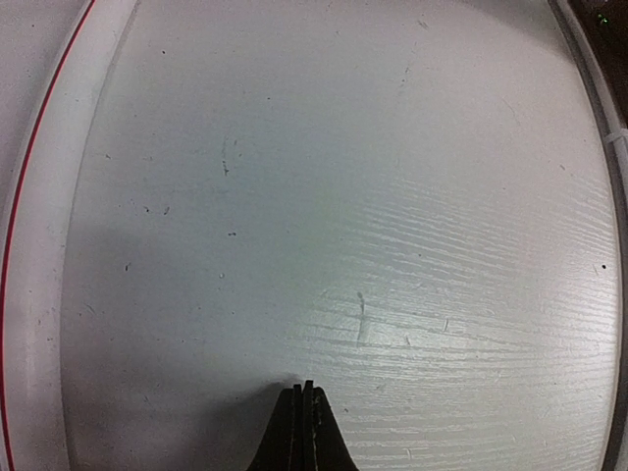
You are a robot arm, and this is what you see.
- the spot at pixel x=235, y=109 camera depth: 123 mm
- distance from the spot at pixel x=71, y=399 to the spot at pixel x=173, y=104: 119 mm
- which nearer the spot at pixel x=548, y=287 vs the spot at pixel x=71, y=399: the spot at pixel x=71, y=399
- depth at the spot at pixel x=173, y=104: 122 mm
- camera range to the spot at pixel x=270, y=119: 124 mm
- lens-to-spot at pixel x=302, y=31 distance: 141 mm
